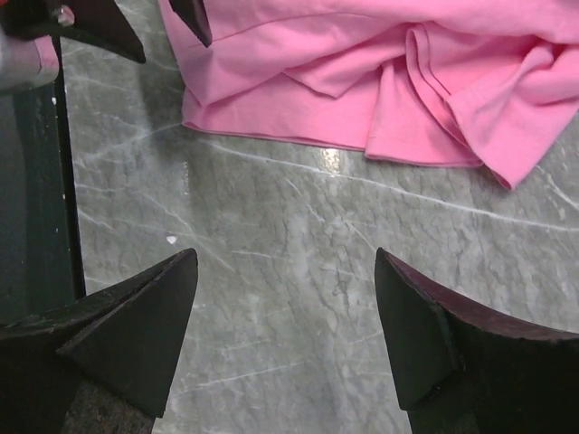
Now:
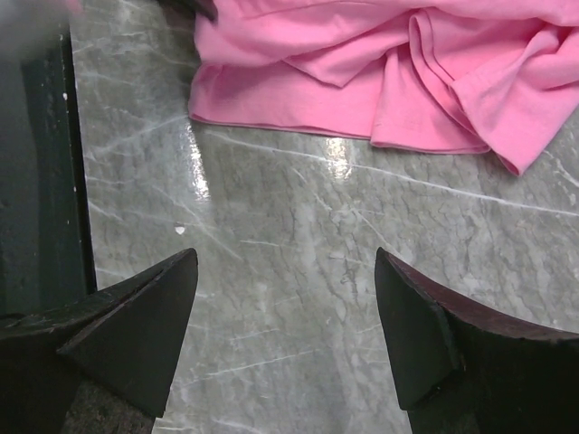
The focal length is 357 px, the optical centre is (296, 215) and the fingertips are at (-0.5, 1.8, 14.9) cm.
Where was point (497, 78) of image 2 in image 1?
[492, 94]
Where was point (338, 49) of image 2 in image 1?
[335, 59]
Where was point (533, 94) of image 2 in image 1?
[527, 110]
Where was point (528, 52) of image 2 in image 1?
[524, 69]
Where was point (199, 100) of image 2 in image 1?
[193, 108]
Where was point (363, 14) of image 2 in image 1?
[360, 26]
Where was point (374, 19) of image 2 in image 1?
[371, 31]
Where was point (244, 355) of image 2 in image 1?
[235, 366]
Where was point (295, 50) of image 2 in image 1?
[291, 60]
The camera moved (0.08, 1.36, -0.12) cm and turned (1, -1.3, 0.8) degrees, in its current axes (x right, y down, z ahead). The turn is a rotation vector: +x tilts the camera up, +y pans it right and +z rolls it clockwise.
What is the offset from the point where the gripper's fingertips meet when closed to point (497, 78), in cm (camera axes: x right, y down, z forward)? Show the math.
Same point in image 1: (492, 94)
Lens distortion: small
Without the rotation = (492, 94) rotated by (-1, 1.3, -0.8) degrees = (500, 97)
Parallax in y = 97 - 78 = 19 px
Pixels from centre = 97 - 215 = -118 px
Depth = (focal length * move down - pixels from centre * move ahead) / parallax = (357 * 1.36 - (-118) * (-0.12)) / 19 = (485.52 - 14.16) / 19 = 471.36 / 19 = 24.8 cm
Right of the camera: about 14.1 cm
Down from the camera: about -9.6 cm
From the fingertips = (right, down, depth) - fingertips = (14.1, -9.6, 24.8) - (-0.5, 1.8, 14.9) = (14.6, -11.4, 9.9) cm
Between the fingers? no
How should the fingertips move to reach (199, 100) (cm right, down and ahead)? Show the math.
Same point in image 1: (193, 108)
Lens distortion: small
Without the rotation = (193, 108) rotated by (-1, 1.3, -0.8) degrees = (201, 117)
Parallax in y = 117 - 100 = 17 px
Pixels from centre = 117 - 215 = -98 px
Depth = (focal length * move down - pixels from centre * move ahead) / parallax = (357 * 1.36 - (-98) * (-0.12)) / 17 = (485.52 - 11.76) / 17 = 473.76 / 17 = 27.9 cm
Right of the camera = (x - centre x) * depth / focal length = (199 - 296) * 27.9 / 357 = -7.6 cm
Down from the camera = (y - centre y) * depth / focal length = (100 - 215) * 27.9 / 357 = -9.0 cm
From the fingertips = (right, down, depth) - fingertips = (-7.6, -9.0, 27.9) - (-0.5, 1.8, 14.9) = (-7.1, -10.8, 13.0) cm
Between the fingers? no
